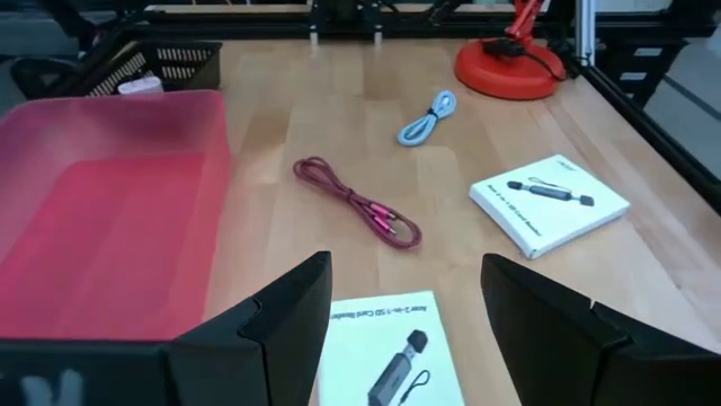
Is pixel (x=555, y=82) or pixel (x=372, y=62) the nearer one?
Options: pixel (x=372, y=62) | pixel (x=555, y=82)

pixel (x=555, y=82)

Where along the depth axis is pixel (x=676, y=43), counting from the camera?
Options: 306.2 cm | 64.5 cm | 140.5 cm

64.5 cm

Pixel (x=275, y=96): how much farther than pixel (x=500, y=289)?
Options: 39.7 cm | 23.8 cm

39.7 cm

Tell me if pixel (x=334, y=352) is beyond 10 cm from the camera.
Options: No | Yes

Yes

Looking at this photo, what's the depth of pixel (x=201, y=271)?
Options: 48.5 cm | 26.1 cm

26.1 cm

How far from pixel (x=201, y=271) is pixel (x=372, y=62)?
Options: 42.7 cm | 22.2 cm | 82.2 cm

42.7 cm

